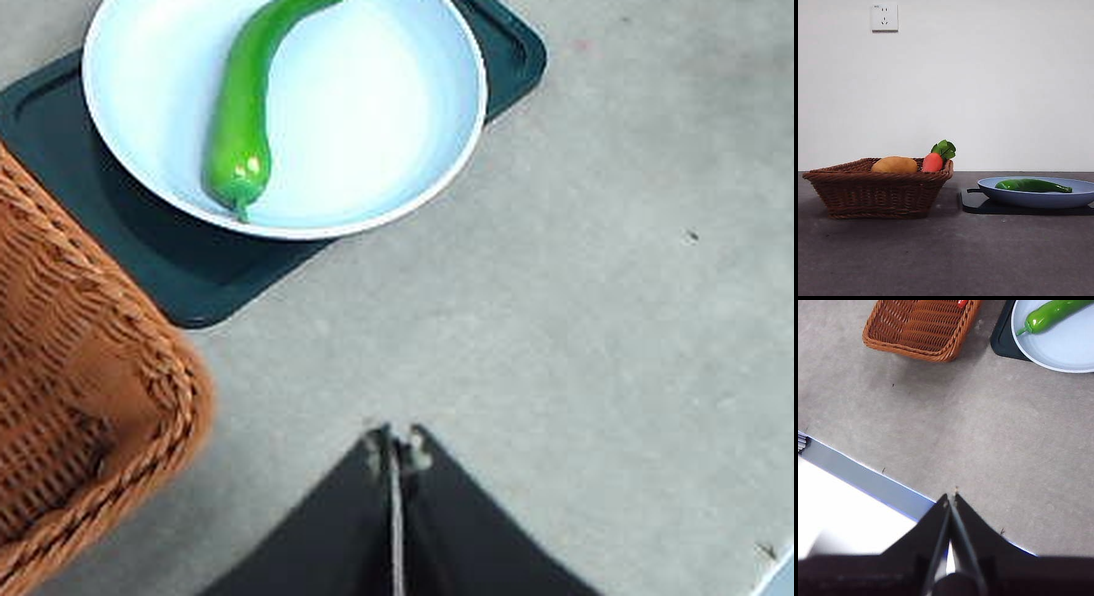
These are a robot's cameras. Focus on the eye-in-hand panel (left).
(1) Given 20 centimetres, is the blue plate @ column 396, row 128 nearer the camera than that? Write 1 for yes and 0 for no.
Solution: 0
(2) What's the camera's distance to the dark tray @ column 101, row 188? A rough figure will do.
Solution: Depth: 50 centimetres.
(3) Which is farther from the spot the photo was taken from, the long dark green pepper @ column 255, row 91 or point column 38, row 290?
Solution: My answer is the long dark green pepper @ column 255, row 91.
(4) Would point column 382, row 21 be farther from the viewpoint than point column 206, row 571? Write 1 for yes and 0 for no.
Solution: 1
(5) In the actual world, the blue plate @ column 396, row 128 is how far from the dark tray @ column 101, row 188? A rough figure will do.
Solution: That's roughly 15 centimetres.
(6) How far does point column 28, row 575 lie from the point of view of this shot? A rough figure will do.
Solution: The depth is 36 centimetres.
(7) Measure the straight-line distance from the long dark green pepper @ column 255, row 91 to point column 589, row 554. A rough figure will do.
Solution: Looks like 27 centimetres.
